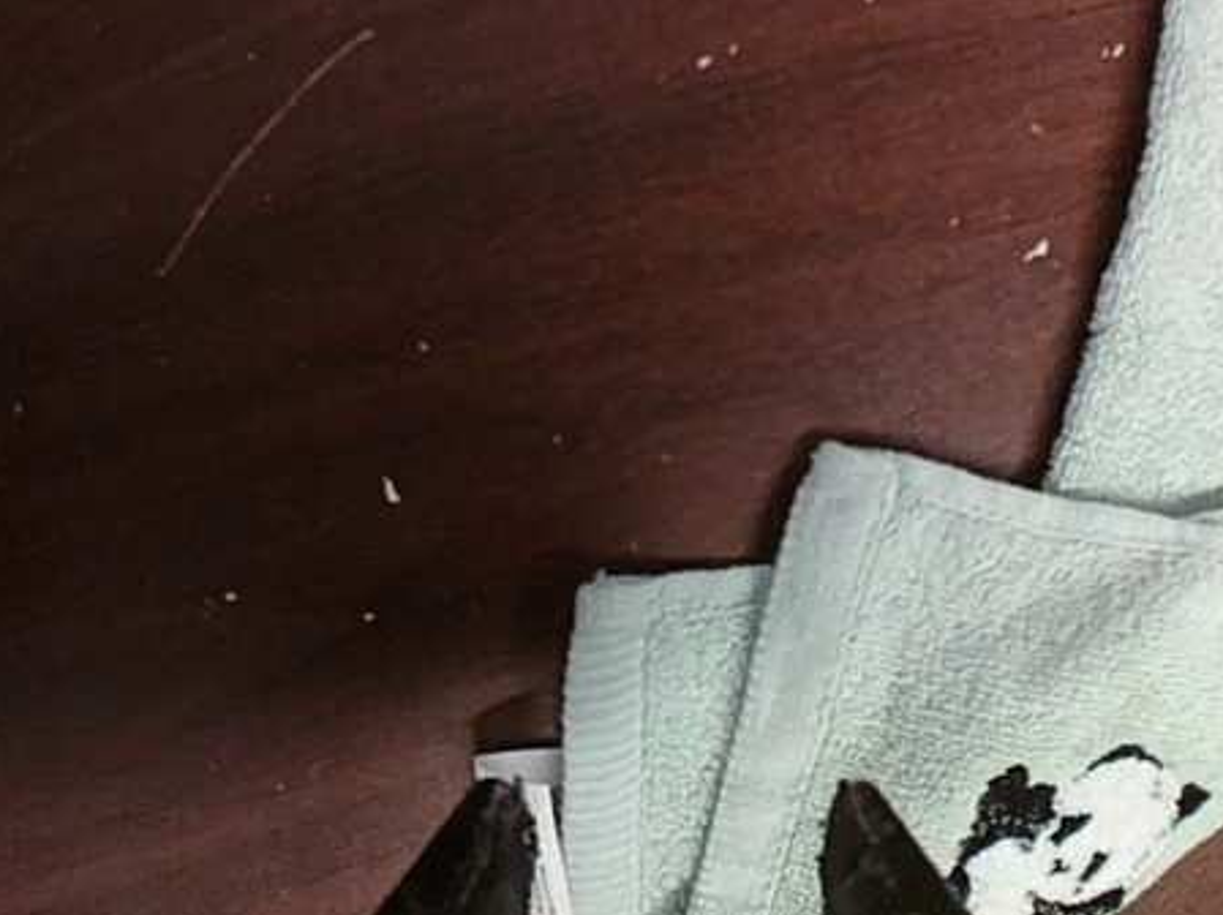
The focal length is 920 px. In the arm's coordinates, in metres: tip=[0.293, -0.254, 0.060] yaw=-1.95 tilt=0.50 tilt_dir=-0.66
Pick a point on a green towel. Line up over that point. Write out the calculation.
Green towel: at (1071, 671)
Going straight down, the gripper lands at: (626, 694)
Error right in the picture ≈ 0.077 m
Error up in the picture ≈ 0.001 m
Picture right, in the arm's axes = (cos(yaw), sin(yaw)) = (cos(-1.95), sin(-1.95)) = (-0.370, -0.929)
Picture up, in the arm's axes = (-sin(yaw), cos(yaw)) = (0.929, -0.370)
Move = error right × picture right + error up × picture up = 0.077 × (-0.370, -0.929) + 0.001 × (0.929, -0.370) = (-0.028, -0.072) m
New position = tip + move = (0.293, -0.254) + (-0.028, -0.072) = (0.265, -0.326) m
Length of the move = √((-0.028)² + (-0.072)²) = 0.077 m
Lined up before the move (within 0.02 m)? 0.077 ≥ 0.02, so no
